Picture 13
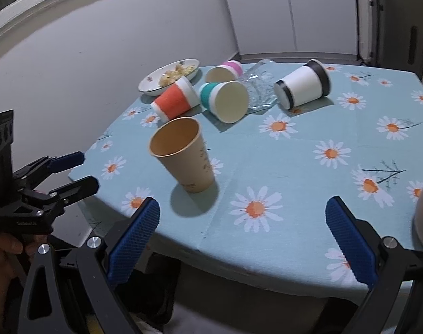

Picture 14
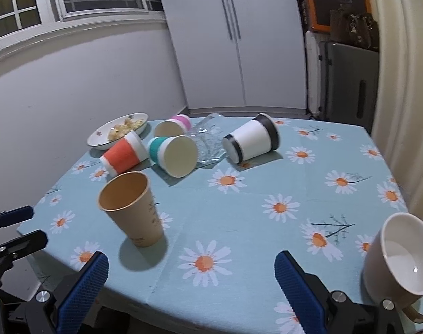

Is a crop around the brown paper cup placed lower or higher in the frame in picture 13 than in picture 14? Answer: higher
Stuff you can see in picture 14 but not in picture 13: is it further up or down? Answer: up
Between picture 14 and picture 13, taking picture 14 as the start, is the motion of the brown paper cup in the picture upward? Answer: yes
